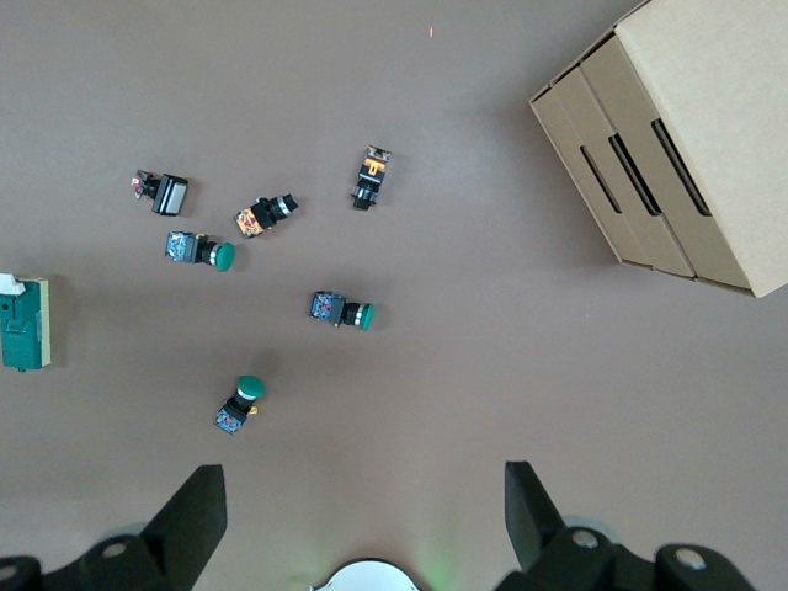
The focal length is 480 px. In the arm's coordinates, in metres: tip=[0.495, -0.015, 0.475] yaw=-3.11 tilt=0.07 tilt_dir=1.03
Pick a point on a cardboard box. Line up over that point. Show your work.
Cardboard box: at (666, 120)
Spot straight below the gripper: (398, 280)
Error right in the image ≈ 0.211 m
Error up in the image ≈ 0.154 m
Image right, in the arm's axes = (cos(yaw), sin(yaw)) = (cos(-3.11), sin(-3.11)) = (-1.000, -0.032)
Image up, in the arm's axes = (-sin(yaw), cos(yaw)) = (0.032, -1.000)
Move = error right × image right + error up × image up = 0.211 × (-1.000, -0.032) + 0.154 × (0.032, -1.000) = (-0.206, -0.161) m
New position = tip + move = (0.495, -0.015) + (-0.206, -0.161) = (0.289, -0.176) m
Length of the move = √((-0.206)² + (-0.161)²) = 0.261 m
Lined up before the move (within 0.02 m)? 0.261 ≥ 0.02, so no
